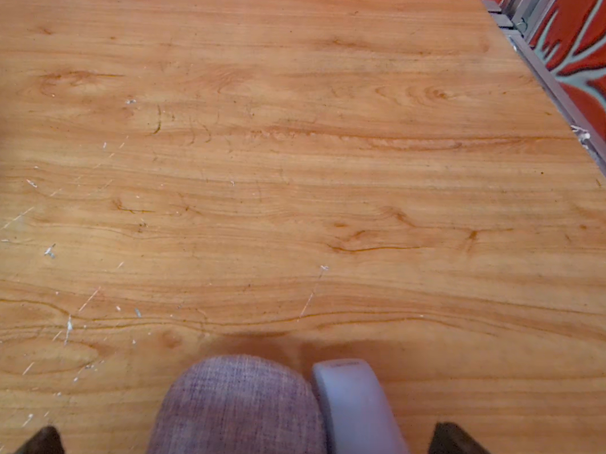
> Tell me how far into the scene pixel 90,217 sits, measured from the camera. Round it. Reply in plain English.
Pixel 90,217 appears at a camera distance of 20 cm.
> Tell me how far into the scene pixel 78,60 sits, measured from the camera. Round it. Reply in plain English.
Pixel 78,60 appears at a camera distance of 27 cm.
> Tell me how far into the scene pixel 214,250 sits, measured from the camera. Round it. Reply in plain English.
Pixel 214,250 appears at a camera distance of 20 cm.
